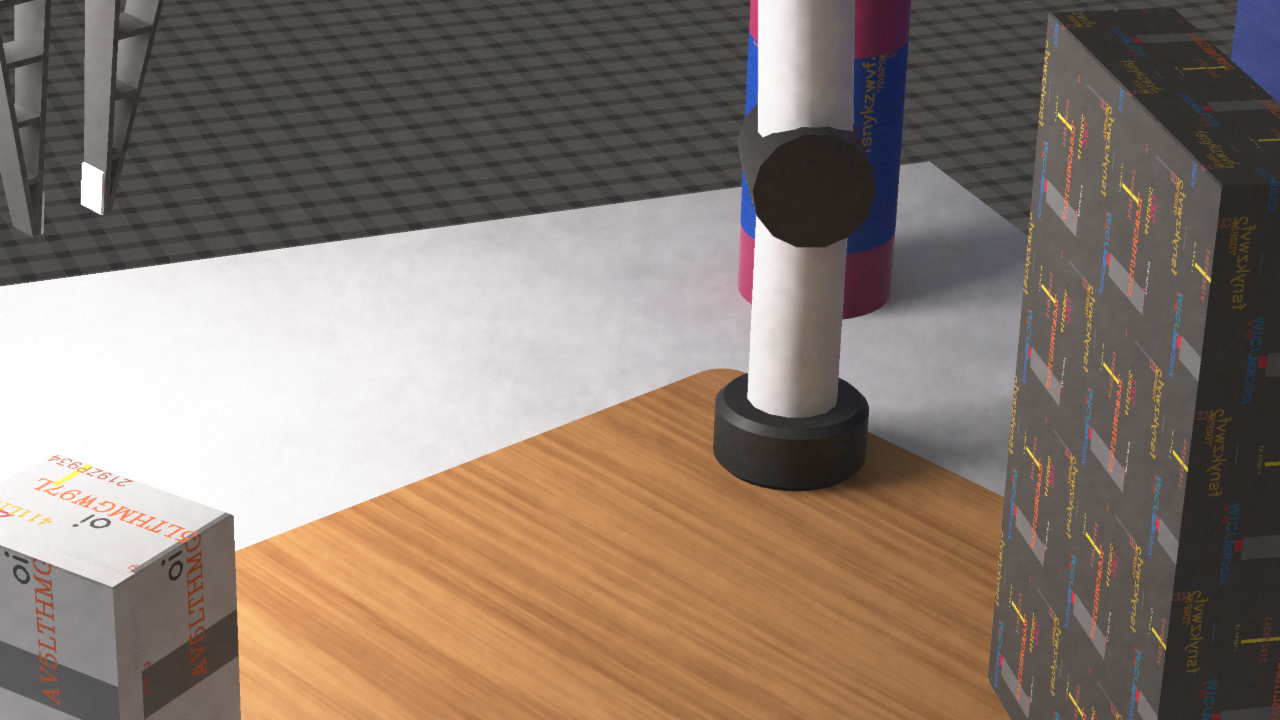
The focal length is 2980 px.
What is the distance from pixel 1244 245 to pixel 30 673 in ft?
1.529

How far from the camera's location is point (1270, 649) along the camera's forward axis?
3.679ft

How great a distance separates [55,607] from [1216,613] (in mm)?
427

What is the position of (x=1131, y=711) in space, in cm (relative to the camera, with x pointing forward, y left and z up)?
(115.2, -19.0, -13.6)

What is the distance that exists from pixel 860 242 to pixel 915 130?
2.522m

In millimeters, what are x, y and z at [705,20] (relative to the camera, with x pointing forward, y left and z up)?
(4548, -100, 518)

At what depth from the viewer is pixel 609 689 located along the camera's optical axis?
1.315 meters

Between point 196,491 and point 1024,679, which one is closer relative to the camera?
point 1024,679

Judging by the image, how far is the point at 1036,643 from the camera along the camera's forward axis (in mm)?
1259

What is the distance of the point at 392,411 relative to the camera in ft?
5.103

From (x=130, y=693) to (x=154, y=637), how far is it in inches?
0.86

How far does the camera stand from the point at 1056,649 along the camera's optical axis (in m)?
1.234

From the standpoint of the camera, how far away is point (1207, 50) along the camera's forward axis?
1158 mm

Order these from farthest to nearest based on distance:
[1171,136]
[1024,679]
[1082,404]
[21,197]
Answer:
1. [21,197]
2. [1024,679]
3. [1082,404]
4. [1171,136]

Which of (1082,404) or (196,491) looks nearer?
(1082,404)

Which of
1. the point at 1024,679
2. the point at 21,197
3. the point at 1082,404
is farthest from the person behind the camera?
the point at 21,197

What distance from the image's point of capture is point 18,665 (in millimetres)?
1100

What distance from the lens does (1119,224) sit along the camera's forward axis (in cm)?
113.1

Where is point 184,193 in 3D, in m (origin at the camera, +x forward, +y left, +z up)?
(3.874, 0.592, 0.216)

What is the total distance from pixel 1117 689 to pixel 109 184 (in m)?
0.558

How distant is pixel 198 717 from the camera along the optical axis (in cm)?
112.2

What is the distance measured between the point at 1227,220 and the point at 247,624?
0.526 m

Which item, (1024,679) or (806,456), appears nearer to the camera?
(1024,679)
